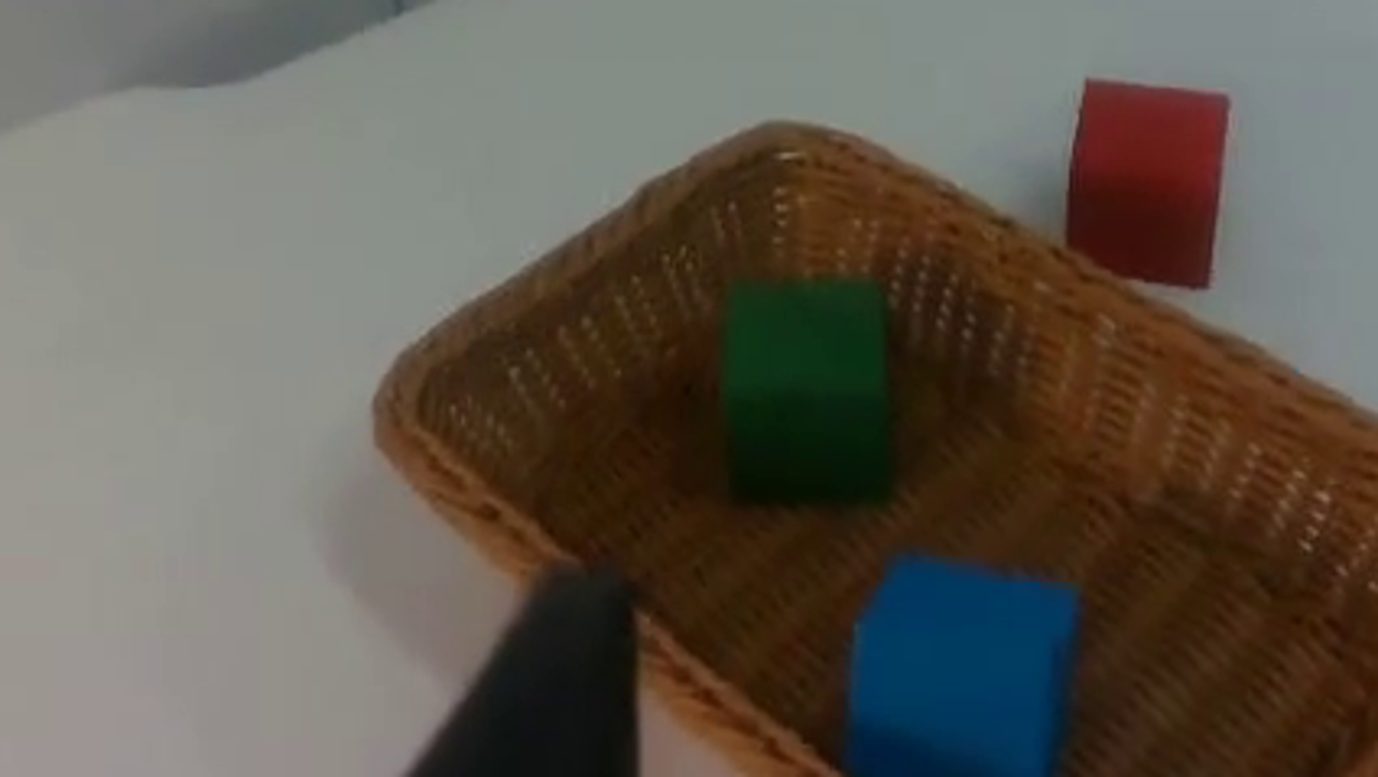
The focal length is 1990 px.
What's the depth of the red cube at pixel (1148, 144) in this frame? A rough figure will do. Approximately 67 cm.
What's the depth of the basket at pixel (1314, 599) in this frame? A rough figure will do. Approximately 57 cm.
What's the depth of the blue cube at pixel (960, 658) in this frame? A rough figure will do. Approximately 49 cm.
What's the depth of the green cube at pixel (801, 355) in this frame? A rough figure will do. Approximately 59 cm.
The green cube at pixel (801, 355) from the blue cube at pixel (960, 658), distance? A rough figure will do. Approximately 12 cm.
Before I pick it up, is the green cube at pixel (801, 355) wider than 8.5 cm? No.
